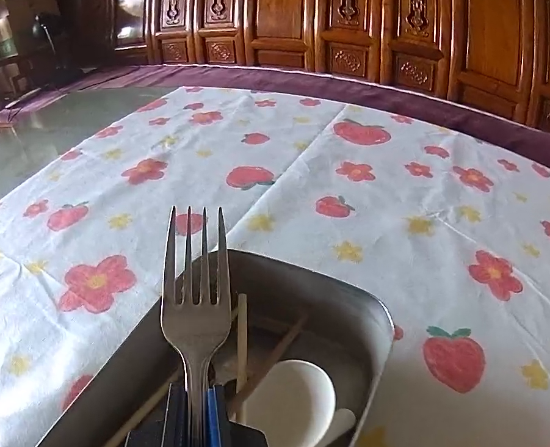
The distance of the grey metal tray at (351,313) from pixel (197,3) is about 146.7 cm.
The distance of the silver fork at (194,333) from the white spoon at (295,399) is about 7.8 cm.
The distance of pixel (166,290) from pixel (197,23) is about 146.4 cm.
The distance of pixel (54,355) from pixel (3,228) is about 22.4 cm.
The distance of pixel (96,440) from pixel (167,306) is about 9.4 cm.
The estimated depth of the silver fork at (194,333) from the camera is 13.5 cm.
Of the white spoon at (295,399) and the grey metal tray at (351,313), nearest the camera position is the white spoon.
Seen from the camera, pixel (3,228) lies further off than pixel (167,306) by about 21.2 cm.
